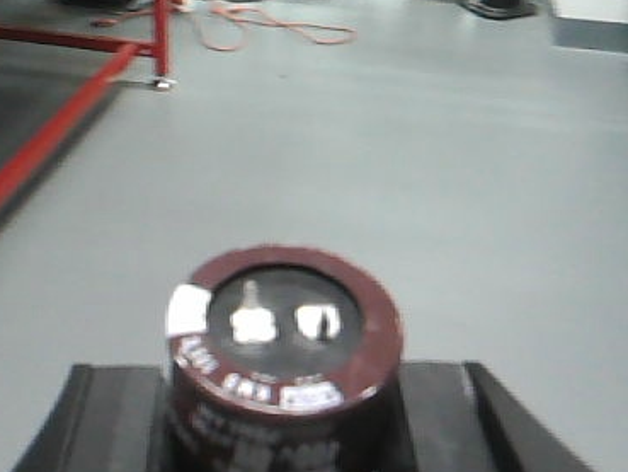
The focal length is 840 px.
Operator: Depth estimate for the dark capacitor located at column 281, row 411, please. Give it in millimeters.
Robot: I'd say 103 mm.
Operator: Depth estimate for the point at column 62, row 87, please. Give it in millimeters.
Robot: I'd say 2608 mm.
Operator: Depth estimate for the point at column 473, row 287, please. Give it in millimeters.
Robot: I'd say 1895 mm.
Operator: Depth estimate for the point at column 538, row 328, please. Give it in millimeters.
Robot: I'd say 1796 mm.
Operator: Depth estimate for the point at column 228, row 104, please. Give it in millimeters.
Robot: I'd say 2574 mm.
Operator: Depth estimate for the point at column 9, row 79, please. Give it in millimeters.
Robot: I'd say 2637 mm.
